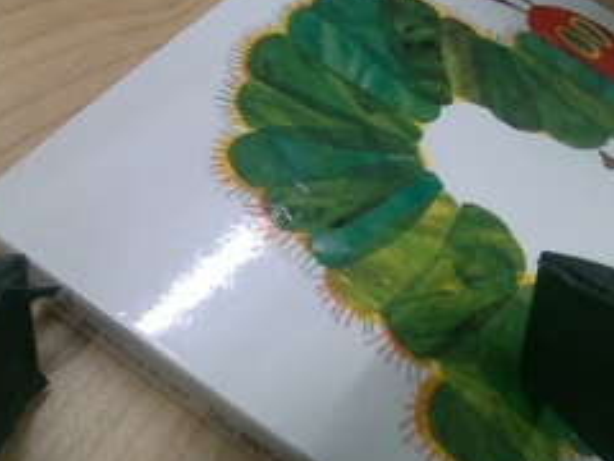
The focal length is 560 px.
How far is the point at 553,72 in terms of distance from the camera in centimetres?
16.3

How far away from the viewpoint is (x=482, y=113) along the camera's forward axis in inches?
5.40

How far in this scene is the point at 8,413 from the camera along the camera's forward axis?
0.237 ft

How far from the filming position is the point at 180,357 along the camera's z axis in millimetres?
78

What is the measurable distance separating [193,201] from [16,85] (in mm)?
65

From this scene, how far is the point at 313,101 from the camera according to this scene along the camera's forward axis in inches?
4.67

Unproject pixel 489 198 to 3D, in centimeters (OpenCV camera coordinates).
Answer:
(3.5, -0.6, 11.6)

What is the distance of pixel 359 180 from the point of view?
10.8cm

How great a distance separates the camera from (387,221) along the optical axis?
0.342ft

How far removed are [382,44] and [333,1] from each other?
0.066 ft

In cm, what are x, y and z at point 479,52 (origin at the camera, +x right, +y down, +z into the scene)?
(4.5, -4.7, 15.7)

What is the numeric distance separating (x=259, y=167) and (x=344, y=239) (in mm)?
20

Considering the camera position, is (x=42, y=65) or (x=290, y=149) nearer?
(x=290, y=149)

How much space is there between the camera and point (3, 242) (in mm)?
80

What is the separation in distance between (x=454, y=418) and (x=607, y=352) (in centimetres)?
2.3

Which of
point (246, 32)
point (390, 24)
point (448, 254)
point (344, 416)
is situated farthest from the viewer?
point (390, 24)

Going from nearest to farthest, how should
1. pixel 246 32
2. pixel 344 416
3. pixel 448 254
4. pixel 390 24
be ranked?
pixel 344 416
pixel 448 254
pixel 246 32
pixel 390 24

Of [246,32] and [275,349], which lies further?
[246,32]

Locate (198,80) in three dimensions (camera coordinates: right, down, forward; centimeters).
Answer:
(-2.2, -3.0, 11.2)

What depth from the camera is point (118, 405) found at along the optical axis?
95mm

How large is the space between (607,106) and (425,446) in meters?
0.118

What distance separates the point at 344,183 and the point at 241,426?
0.048 meters

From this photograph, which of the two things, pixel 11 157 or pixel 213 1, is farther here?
pixel 213 1
